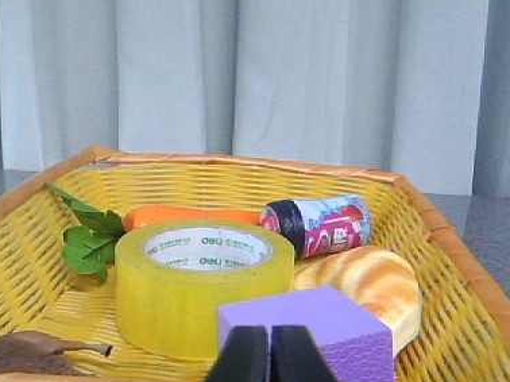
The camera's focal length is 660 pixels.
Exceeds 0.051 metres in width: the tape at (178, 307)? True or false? true
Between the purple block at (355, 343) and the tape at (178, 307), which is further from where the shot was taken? the tape
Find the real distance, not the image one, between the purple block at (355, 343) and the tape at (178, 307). 125 millimetres
